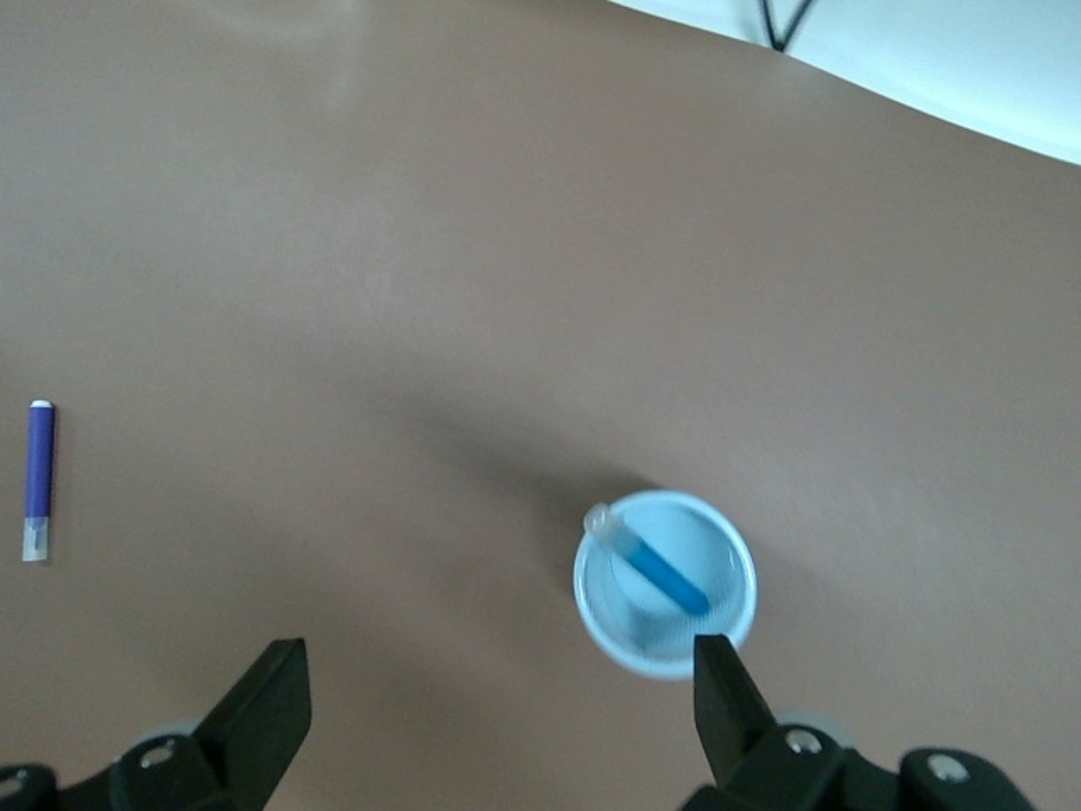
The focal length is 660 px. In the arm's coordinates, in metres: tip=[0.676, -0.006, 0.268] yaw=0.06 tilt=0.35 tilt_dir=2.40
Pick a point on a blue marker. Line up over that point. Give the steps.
Blue marker: at (659, 571)
Going straight down, the gripper lands at: (629, 553)
Offset right in the image ≈ 0.024 m
Offset up in the image ≈ -0.004 m
Image right, in the arm's axes = (cos(yaw), sin(yaw)) = (cos(0.06), sin(0.06)) = (0.998, 0.060)
Image up, in the arm's axes = (-sin(yaw), cos(yaw)) = (-0.060, 0.998)
Move = offset right · image right + offset up · image up = 0.024 · (0.998, 0.060) + (-0.004) · (-0.060, 0.998) = (0.024, -0.003) m
Target = tip + move = (0.676, -0.006) + (0.024, -0.003) = (0.700, -0.009) m
Length of the move = √(0.024² + (-0.003)²) = 0.024 m
Lined up before moving (within 0.02 m)? 0.024 ≥ 0.02, so no
